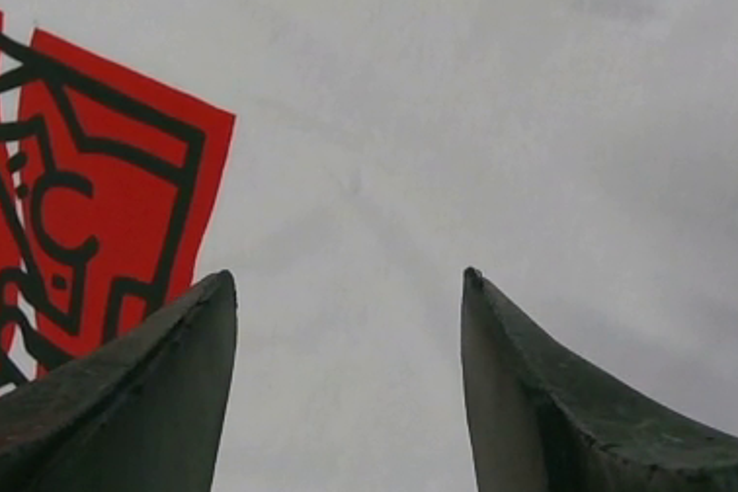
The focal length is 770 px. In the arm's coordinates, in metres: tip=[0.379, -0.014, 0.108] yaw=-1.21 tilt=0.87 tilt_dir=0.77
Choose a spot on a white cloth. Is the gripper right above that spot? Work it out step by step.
White cloth: at (637, 65)
Where the gripper would land: (490, 230)
Offset right in the image: about 0.042 m
Offset up in the image: about 0.048 m
Image right, in the arm's axes = (cos(yaw), sin(yaw)) = (cos(-1.21), sin(-1.21)) = (0.353, -0.936)
Image up, in the arm's axes = (-sin(yaw), cos(yaw)) = (0.936, 0.353)
Move = offset right * image right + offset up * image up = 0.042 * (0.353, -0.936) + 0.048 * (0.936, 0.353) = (0.060, -0.022) m
Goal = tip + move = (0.379, -0.014) + (0.060, -0.022) = (0.439, -0.036) m
Distance to move = sqrt(0.060^2 + (-0.022)^2) = 0.064 m
Lined up (within 0.02 m)? 0.064 >= 0.02, so no
